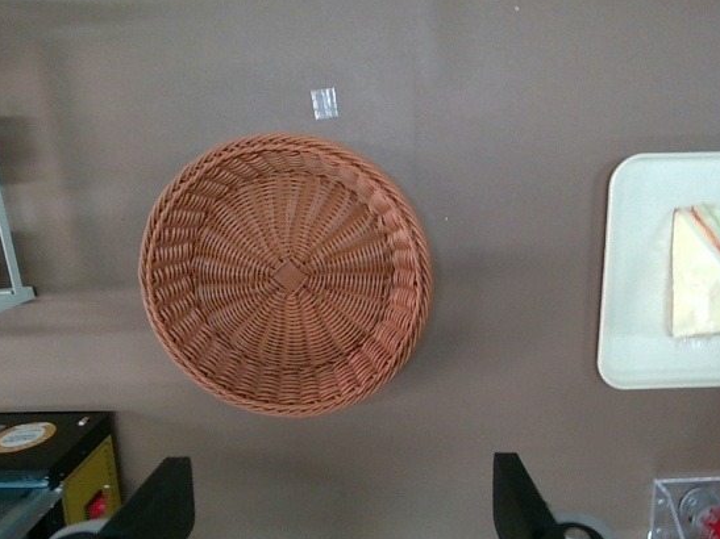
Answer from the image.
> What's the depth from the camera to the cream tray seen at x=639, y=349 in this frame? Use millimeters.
572 millimeters
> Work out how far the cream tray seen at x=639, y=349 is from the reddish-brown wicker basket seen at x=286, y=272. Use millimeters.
410 millimeters
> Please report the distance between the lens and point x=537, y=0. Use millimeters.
508 millimeters
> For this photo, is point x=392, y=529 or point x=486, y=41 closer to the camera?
Point x=486, y=41
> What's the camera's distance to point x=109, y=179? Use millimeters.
560 millimeters
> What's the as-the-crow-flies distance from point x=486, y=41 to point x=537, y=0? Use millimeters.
63 millimeters
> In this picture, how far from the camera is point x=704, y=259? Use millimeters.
547 millimeters
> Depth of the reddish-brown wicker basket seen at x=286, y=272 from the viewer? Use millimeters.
557 millimeters
